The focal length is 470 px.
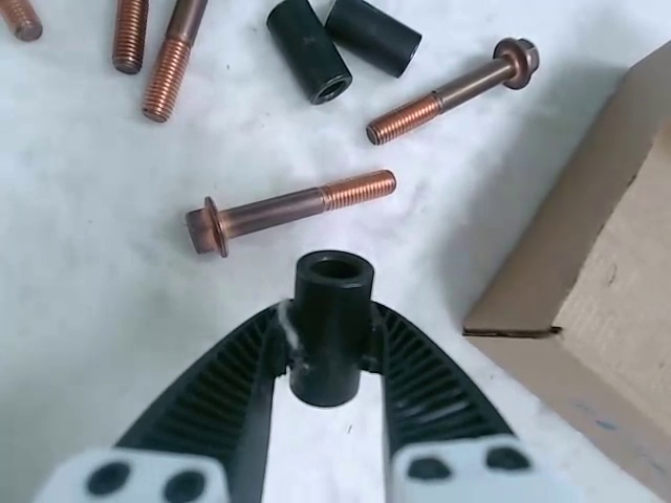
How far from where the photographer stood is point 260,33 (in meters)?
0.181

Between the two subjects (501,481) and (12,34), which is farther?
(12,34)

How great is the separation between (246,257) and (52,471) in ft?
0.287

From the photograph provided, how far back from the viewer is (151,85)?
162mm

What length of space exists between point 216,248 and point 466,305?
0.095 m

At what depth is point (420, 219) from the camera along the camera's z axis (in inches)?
7.22

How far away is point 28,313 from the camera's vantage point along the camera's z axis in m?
0.149

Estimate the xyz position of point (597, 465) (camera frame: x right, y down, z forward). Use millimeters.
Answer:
(98, 83, 184)

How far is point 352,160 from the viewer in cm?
18.1

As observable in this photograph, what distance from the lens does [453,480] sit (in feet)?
0.244

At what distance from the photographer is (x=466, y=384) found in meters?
0.098

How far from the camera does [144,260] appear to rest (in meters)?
0.159

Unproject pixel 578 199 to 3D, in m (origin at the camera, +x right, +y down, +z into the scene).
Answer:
(0.085, -0.019, 0.173)

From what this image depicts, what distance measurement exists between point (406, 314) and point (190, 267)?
0.079m

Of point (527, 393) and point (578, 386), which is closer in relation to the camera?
point (578, 386)

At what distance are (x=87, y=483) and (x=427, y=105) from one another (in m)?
0.157

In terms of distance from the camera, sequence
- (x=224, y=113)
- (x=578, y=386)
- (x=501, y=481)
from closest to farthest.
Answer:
(x=501, y=481), (x=578, y=386), (x=224, y=113)
